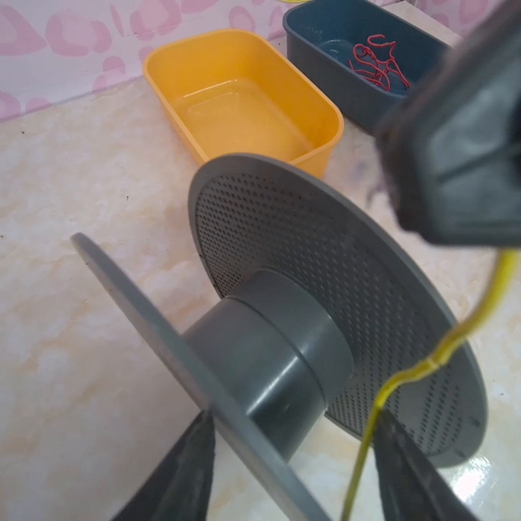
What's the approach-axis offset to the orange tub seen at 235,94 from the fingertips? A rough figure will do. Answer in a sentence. The approach depth from the fingertips to the orange tub seen at 235,94 is about 0.42 m.
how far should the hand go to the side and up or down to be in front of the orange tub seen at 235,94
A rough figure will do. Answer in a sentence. The in-plane displacement between the gripper axis and the orange tub seen at 235,94 amounts to 0.08 m to the left and 0.10 m up.
